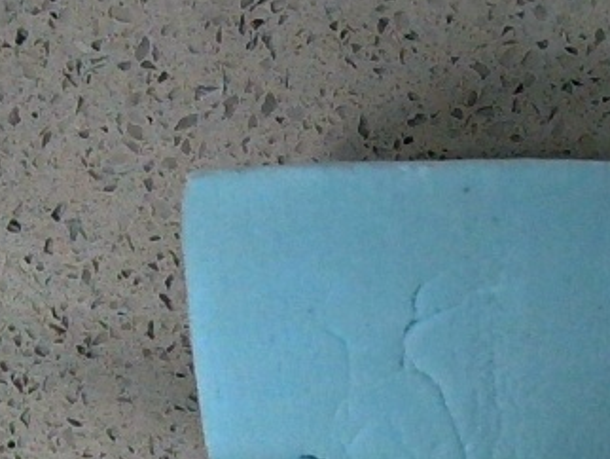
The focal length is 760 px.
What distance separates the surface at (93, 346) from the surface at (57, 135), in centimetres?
3.8 centimetres
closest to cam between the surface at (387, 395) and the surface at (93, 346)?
The surface at (387, 395)
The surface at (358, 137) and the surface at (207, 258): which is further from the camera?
The surface at (358, 137)
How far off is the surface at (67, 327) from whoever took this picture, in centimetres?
14.2 centimetres
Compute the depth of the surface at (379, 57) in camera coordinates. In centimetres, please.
12.6 centimetres
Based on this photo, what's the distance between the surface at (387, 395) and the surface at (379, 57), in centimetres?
7.6 centimetres
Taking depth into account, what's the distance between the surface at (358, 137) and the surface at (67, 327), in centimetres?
6.3 centimetres
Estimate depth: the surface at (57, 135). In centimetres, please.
14.0 centimetres
